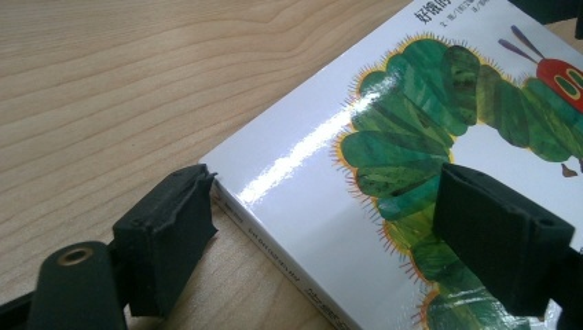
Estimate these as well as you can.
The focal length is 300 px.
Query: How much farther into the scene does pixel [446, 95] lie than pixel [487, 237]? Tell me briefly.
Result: My estimate is 54 mm.
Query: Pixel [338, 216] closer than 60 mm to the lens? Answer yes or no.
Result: No.
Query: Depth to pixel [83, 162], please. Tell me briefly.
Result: 104 mm, roughly.
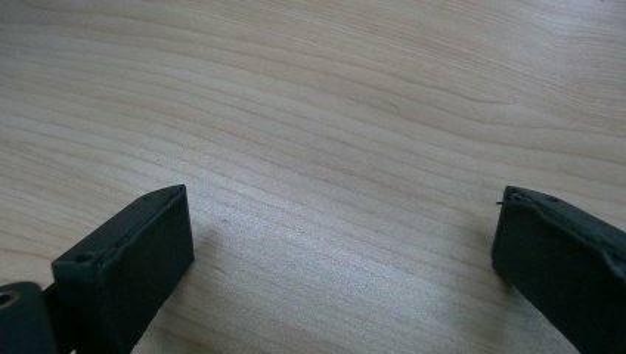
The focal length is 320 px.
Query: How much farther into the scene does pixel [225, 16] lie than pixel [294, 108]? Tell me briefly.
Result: My estimate is 24 mm.
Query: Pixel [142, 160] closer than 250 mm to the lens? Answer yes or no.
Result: Yes.
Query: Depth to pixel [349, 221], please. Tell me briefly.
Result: 101 mm, roughly.
